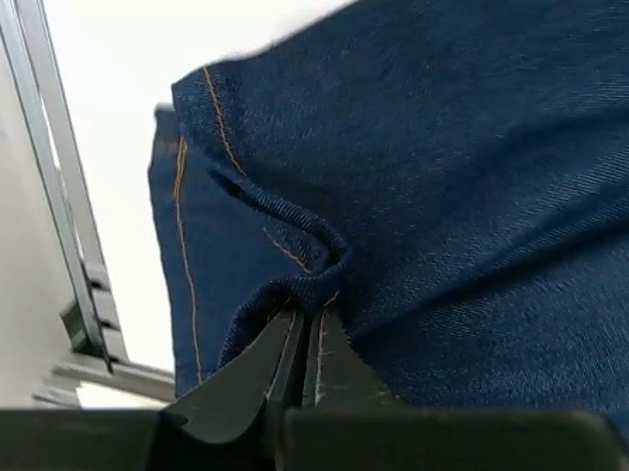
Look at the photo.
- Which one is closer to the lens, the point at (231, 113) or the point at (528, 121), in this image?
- The point at (528, 121)
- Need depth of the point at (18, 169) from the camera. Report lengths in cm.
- Approx. 29.1 centimeters
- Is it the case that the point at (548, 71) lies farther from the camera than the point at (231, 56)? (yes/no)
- No
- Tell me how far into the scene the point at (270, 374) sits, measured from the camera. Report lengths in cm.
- Approx. 9.5 centimeters
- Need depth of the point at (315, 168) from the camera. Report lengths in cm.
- Approx. 17.3 centimeters
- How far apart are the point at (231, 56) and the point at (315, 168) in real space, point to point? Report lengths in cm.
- Approx. 5.1 centimeters
